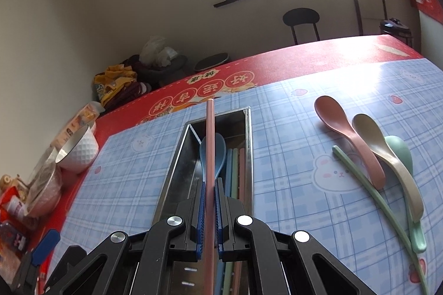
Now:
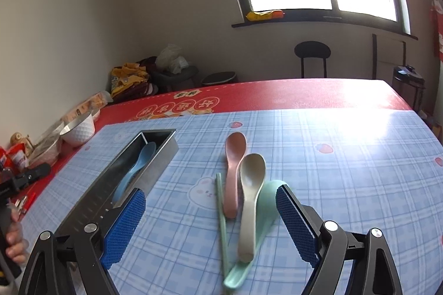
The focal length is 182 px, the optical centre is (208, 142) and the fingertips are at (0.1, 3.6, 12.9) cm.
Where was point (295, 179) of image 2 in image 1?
[397, 132]
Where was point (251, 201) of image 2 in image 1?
[397, 162]
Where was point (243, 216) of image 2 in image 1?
[402, 179]
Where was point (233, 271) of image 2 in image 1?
[415, 235]
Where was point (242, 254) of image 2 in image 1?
[418, 214]
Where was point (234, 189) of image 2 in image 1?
[373, 156]
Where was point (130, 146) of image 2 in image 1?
[183, 146]
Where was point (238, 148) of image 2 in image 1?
[336, 114]
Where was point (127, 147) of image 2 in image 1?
[180, 147]
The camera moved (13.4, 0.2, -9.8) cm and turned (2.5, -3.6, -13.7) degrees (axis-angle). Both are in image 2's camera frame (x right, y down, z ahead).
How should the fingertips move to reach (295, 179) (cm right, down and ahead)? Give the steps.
Same point in image 1: (397, 132)
Lens distortion: too large to triangulate
Depth ≈ 21.7 cm
Right of the camera ≈ 11.4 cm
Down from the camera ≈ 4.9 cm
From the fingertips = (right, down, depth) − fingertips = (11.4, 4.9, 21.7) − (0.1, 3.6, 12.9) = (11.3, 1.3, 8.8) cm
Would the fingertips close on that exact spot? no
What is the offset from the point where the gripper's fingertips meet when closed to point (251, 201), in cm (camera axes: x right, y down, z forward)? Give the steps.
Same point in image 1: (397, 162)
Lens distortion: too large to triangulate
Depth ≈ 18.6 cm
Right of the camera ≈ 4.6 cm
Down from the camera ≈ 6.5 cm
From the fingertips = (right, down, depth) − fingertips = (4.6, 6.5, 18.6) − (0.1, 3.6, 12.9) = (4.5, 2.9, 5.7) cm
Would the fingertips close on that exact spot? no
